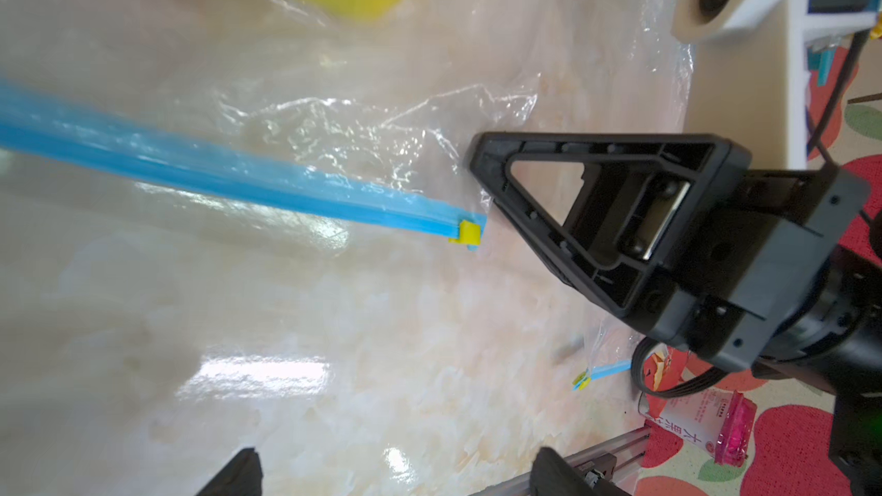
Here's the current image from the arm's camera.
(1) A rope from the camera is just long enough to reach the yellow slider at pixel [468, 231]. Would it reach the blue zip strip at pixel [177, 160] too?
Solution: Yes.
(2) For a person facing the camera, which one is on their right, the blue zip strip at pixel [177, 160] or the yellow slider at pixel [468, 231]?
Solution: The blue zip strip.
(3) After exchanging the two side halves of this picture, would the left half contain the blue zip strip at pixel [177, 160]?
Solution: No.
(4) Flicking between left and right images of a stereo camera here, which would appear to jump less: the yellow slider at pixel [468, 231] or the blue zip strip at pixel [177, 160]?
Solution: The yellow slider.
